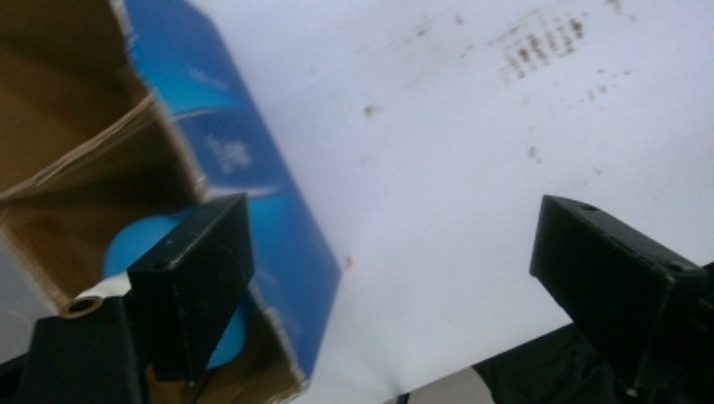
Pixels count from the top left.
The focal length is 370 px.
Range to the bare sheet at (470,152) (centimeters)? approx. 31.4 centimeters
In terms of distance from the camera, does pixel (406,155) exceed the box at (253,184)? yes
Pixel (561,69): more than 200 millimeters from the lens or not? yes
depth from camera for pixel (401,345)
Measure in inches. approx. 13.7 inches
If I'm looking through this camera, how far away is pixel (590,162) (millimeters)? approx. 311 millimeters
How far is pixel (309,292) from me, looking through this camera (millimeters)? approx. 236 millimeters
